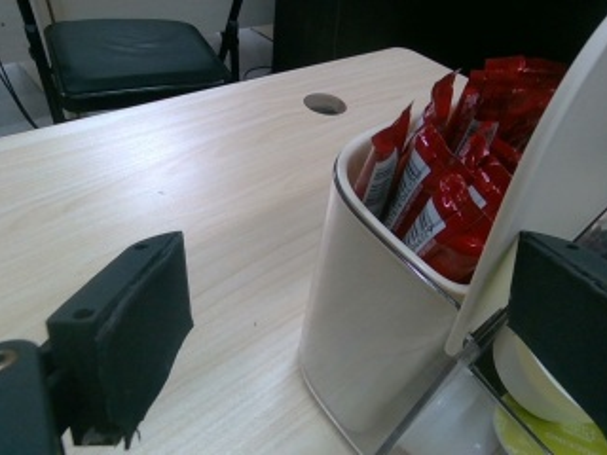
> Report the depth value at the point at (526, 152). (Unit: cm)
7.6 centimetres
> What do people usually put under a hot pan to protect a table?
A trivet.
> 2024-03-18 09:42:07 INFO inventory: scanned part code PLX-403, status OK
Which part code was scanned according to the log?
PLX-403
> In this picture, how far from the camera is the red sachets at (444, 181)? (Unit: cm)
11.9 centimetres
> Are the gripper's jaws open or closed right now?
The gripper is open, with a wide gap between its two jaws.
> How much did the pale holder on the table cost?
Can't tell from a photo.
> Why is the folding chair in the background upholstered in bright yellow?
The chair's seat is actually dark, not bright yellow.
